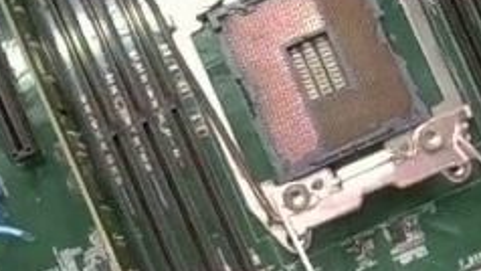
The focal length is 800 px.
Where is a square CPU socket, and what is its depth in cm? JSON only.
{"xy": [330, 92], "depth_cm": 25.4}
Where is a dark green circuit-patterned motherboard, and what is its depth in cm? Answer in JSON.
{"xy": [142, 122], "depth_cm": 25.0}
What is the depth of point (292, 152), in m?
0.252
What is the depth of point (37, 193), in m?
0.255
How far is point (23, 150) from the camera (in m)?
0.246
